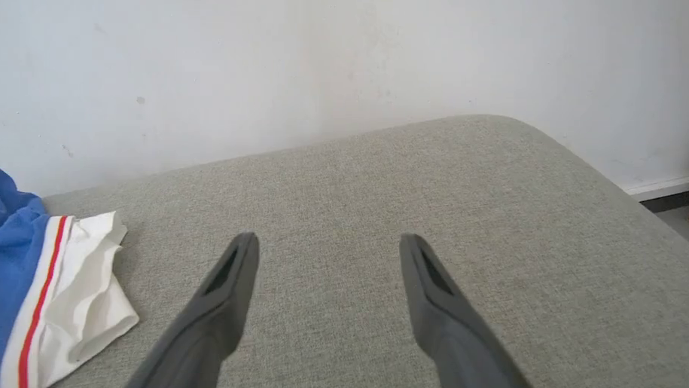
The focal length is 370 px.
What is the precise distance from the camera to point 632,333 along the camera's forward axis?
0.201 meters

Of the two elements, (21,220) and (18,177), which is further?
(18,177)

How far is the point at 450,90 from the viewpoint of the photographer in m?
0.511

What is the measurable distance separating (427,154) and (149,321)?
10.36 inches

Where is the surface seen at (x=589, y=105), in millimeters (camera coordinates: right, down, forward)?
(362, -132, 560)

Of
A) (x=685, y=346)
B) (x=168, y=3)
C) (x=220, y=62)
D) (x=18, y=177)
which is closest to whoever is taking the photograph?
(x=685, y=346)

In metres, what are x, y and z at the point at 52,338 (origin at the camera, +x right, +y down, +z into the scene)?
(-0.169, 0.084, 0.205)

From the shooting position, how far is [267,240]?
0.879 feet

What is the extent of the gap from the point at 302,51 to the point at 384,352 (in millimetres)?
366

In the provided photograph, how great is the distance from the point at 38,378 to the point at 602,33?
66.5 cm

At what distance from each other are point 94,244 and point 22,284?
55 mm

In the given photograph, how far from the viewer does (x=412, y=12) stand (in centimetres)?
44.1

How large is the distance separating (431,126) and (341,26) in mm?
158

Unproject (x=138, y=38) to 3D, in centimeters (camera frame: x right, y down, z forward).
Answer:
(-23.4, -17.7, 41.0)

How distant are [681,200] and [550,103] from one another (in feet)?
1.411

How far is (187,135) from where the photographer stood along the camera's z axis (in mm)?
490

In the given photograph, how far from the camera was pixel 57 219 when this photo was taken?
0.932 feet

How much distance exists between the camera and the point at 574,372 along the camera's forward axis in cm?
18.5

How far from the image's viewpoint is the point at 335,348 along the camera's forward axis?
0.650ft

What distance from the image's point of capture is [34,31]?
1.267 ft

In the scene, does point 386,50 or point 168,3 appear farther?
point 386,50

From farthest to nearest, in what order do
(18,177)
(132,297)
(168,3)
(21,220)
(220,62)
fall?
(18,177), (220,62), (168,3), (21,220), (132,297)

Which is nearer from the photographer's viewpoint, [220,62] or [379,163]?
[379,163]
